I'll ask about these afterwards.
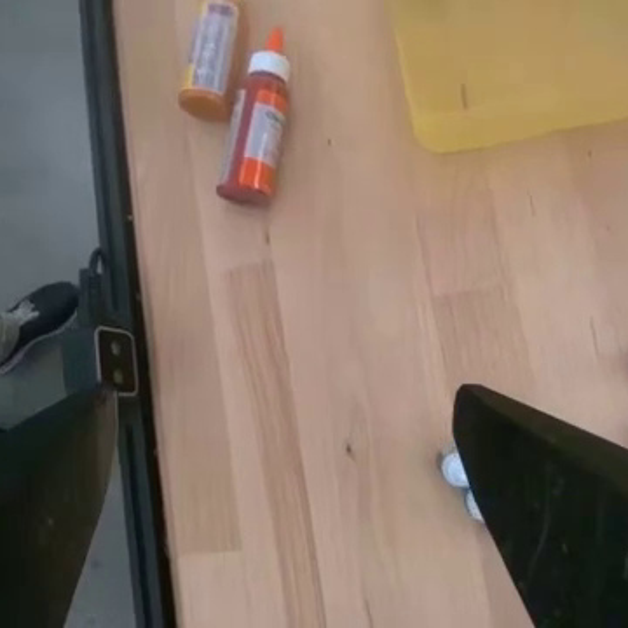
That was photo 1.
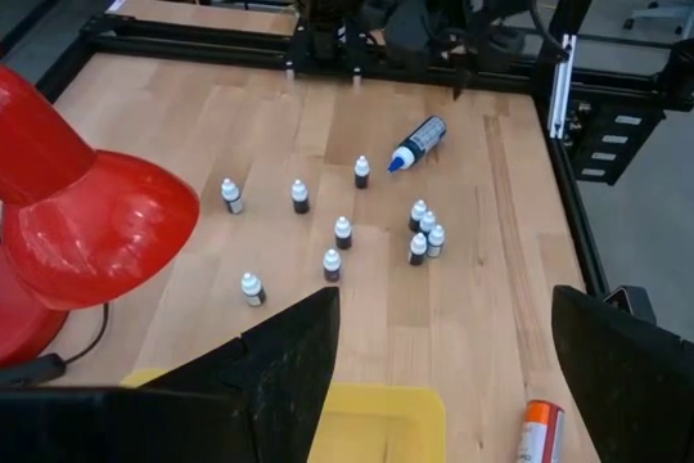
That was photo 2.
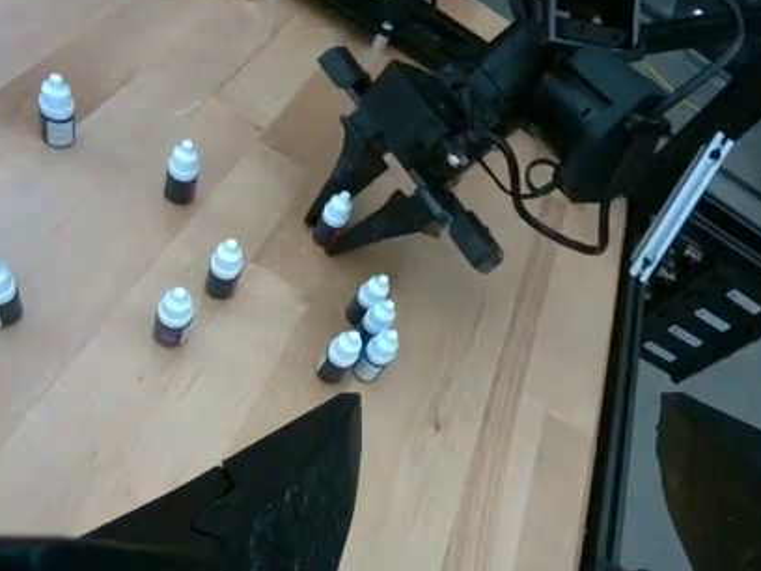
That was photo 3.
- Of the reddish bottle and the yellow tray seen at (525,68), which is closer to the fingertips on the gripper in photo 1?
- The reddish bottle.
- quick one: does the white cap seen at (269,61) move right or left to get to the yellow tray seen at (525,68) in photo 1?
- Right.
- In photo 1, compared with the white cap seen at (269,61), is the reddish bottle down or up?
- Down.
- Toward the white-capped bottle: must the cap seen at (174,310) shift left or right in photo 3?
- Left.
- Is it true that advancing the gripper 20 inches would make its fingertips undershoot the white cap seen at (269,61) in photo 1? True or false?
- False.
